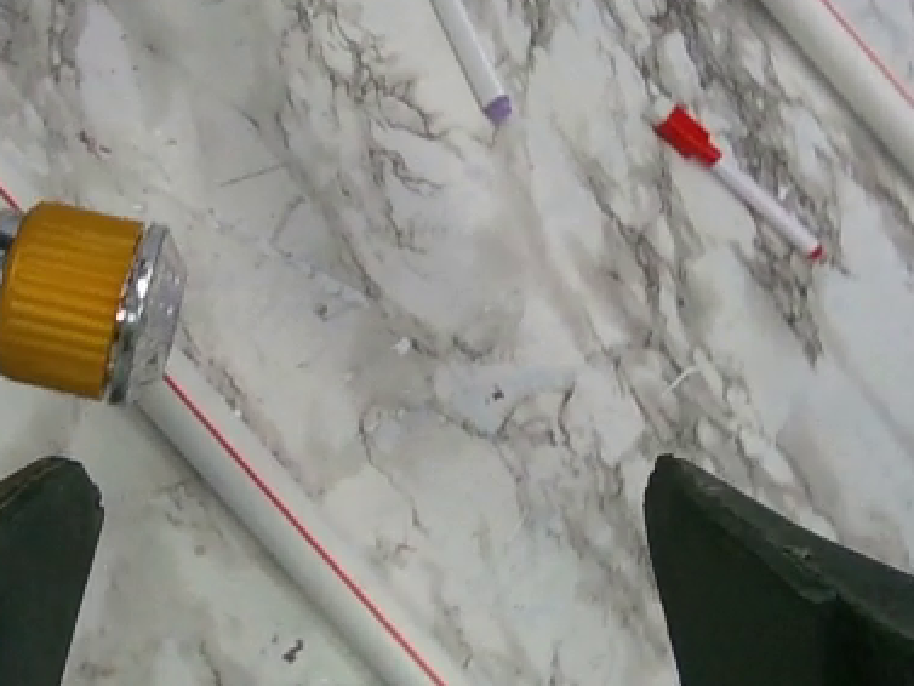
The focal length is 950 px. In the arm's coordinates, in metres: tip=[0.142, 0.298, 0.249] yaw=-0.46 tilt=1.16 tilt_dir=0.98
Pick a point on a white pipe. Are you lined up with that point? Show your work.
White pipe: at (347, 609)
Spot straight below the gripper: (221, 565)
Error right in the picture ≈ 0.044 m
Error up in the picture ≈ -0.017 m
Picture right, in the arm's axes = (cos(yaw), sin(yaw)) = (cos(-0.46), sin(-0.46)) = (0.896, -0.444)
Picture up, in the arm's axes = (-sin(yaw), cos(yaw)) = (0.444, 0.896)
Move = error right * picture right + error up * picture up = 0.044 * (0.896, -0.444) + (-0.017) * (0.444, 0.896) = (0.032, -0.035) m
New position = tip + move = (0.142, 0.298) + (0.032, -0.035) = (0.174, 0.263) m
Length of the move = sqrt(0.032^2 + (-0.035)^2) = 0.047 m
Lined up (within 0.02 m)? 0.047 >= 0.02, so no
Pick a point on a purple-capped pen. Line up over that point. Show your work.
Purple-capped pen: at (449, 1)
Spot straight below the gripper: (221, 565)
Error right in the picture ≈ 0.093 m
Error up in the picture ≈ 0.257 m
Picture right, in the arm's axes = (cos(yaw), sin(yaw)) = (cos(-0.46), sin(-0.46)) = (0.896, -0.444)
Picture up, in the arm's axes = (-sin(yaw), cos(yaw)) = (0.444, 0.896)
Move = error right * picture right + error up * picture up = 0.093 * (0.896, -0.444) + 0.257 * (0.444, 0.896) = (0.197, 0.189) m
New position = tip + move = (0.142, 0.298) + (0.197, 0.189) = (0.339, 0.487) m
Length of the move = sqrt(0.197^2 + 0.189^2) = 0.273 m
Lined up before the move (within 0.02 m)? 0.273 >= 0.02, so no
